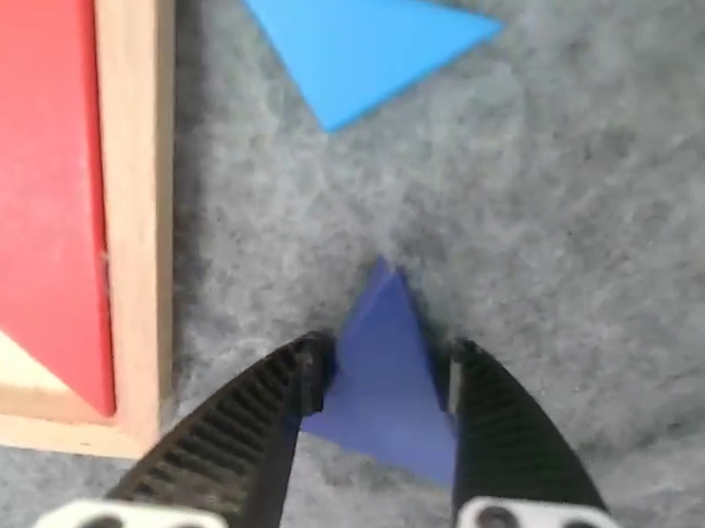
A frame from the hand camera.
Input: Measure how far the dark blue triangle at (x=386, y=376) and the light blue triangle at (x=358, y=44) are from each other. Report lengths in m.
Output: Just about 0.067 metres.
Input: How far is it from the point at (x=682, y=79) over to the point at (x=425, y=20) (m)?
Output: Estimated: 0.048 metres.
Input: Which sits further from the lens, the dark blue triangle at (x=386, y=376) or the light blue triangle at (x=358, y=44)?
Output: The dark blue triangle is the more distant one.
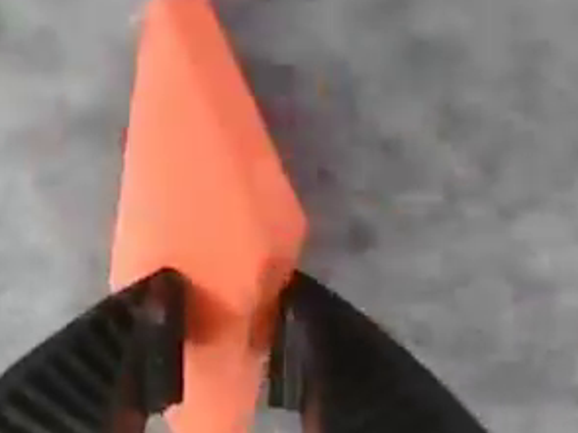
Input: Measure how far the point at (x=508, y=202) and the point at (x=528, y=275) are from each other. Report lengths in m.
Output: Just about 0.013 metres.
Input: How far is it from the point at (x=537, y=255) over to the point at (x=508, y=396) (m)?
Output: Estimated: 0.027 metres.
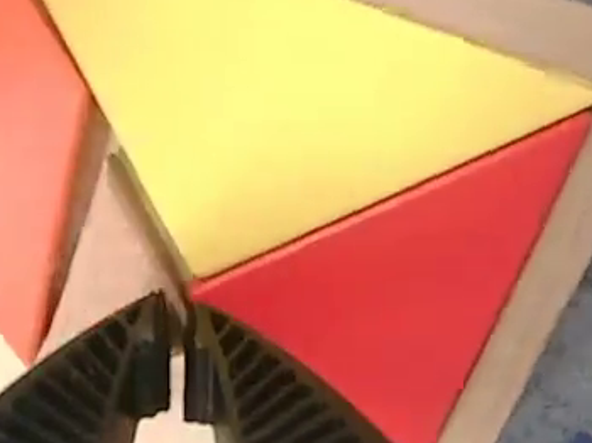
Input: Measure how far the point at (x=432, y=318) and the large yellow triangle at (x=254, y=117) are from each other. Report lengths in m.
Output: Just about 0.043 metres.
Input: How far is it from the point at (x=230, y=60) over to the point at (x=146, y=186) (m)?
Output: Estimated: 0.023 metres.
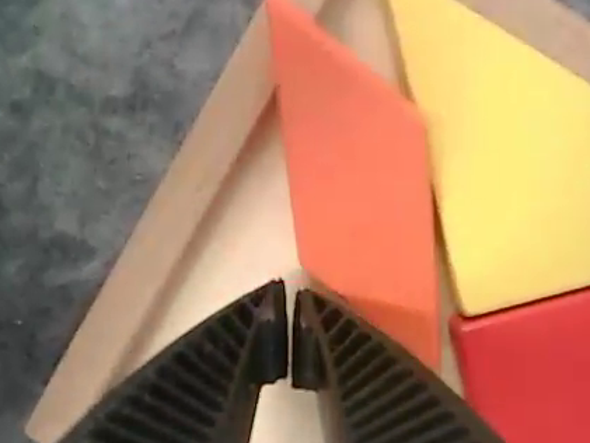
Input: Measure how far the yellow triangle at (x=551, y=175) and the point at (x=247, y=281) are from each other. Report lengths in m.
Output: Just about 0.061 metres.
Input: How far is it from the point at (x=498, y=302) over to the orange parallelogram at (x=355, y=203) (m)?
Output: Estimated: 0.033 metres.
